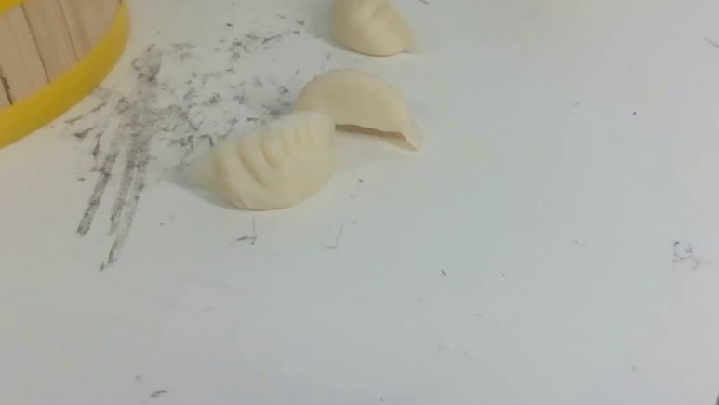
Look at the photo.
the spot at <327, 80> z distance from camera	35.6 centimetres
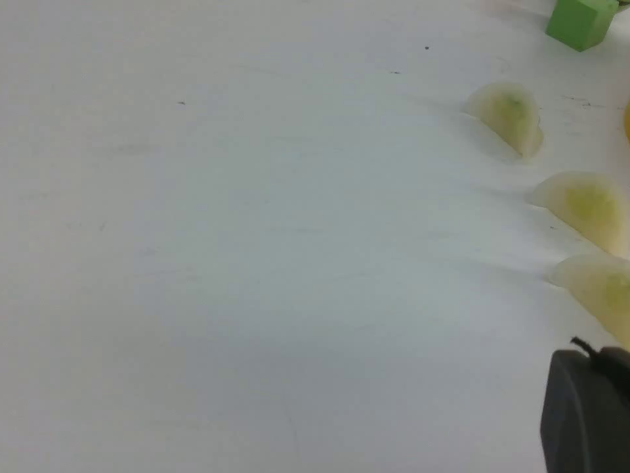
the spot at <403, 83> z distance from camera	38.7 centimetres
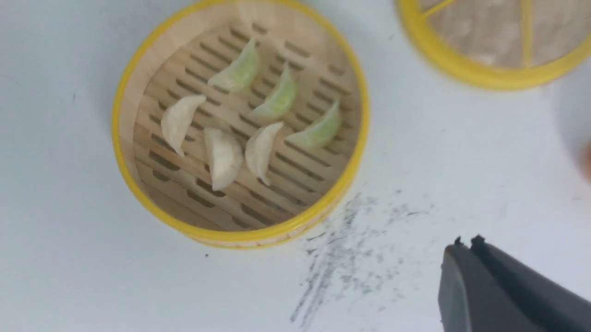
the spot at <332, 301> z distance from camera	38.5 centimetres
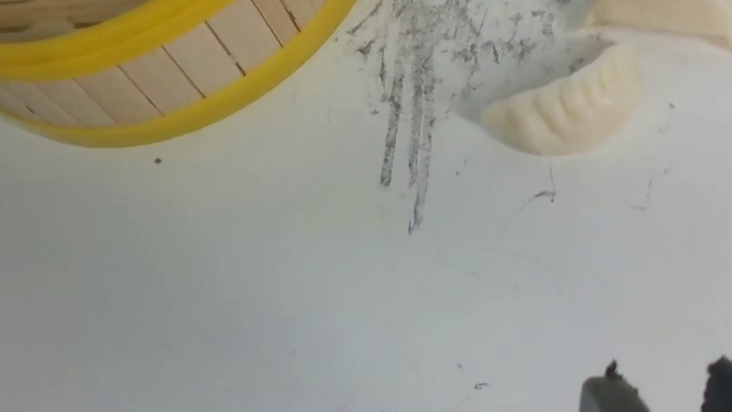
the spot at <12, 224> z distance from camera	36.5 centimetres
